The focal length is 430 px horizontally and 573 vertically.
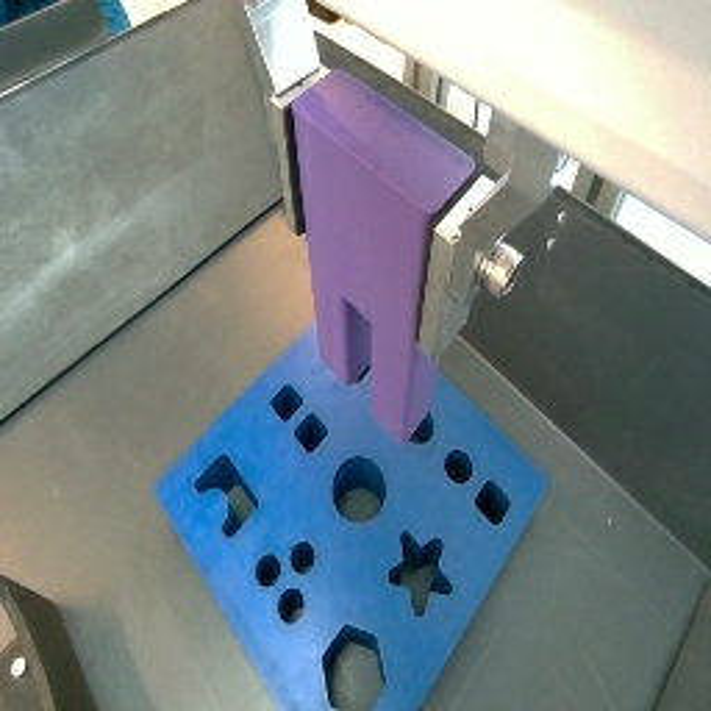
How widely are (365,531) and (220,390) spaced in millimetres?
200

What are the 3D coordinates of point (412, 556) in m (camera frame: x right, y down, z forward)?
(0.051, 0.120, 0.342)

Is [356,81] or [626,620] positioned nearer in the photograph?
[356,81]

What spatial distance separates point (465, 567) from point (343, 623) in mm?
93

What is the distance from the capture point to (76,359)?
0.464m

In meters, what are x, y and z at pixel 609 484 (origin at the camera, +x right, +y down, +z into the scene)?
(0.236, 0.088, 0.387)

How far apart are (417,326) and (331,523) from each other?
227 millimetres

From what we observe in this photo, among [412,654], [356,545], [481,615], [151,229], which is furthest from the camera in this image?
[151,229]

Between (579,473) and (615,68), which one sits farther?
(579,473)

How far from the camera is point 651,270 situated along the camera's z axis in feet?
0.982

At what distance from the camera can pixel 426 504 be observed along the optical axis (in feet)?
1.100

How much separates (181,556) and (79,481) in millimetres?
123

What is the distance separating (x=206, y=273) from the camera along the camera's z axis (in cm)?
52.0

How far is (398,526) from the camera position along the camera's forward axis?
32.8cm

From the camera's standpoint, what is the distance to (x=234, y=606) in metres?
0.306

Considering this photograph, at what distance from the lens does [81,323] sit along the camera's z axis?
0.466 m

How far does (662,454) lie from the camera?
0.346m

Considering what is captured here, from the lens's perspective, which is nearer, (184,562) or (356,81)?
(356,81)

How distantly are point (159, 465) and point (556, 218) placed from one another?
38.6 cm

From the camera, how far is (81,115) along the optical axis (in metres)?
0.471

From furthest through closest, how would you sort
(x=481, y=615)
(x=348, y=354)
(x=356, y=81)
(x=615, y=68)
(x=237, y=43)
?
(x=237, y=43) → (x=481, y=615) → (x=348, y=354) → (x=356, y=81) → (x=615, y=68)

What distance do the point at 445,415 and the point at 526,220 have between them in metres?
0.140

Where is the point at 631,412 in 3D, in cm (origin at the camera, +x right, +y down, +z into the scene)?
(23.4, 3.5, 35.3)
